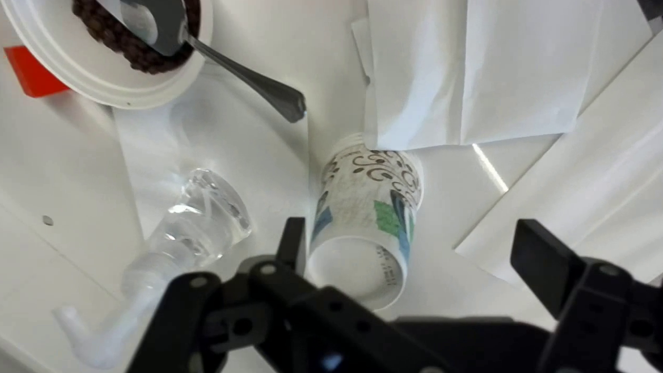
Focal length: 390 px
nearer the camera, pixel [519, 54] or pixel [255, 187] ... Pixel [519, 54]
closer: pixel [515, 346] or pixel [154, 196] ... Pixel [515, 346]
depth to pixel [89, 318] ... 51.6 centimeters
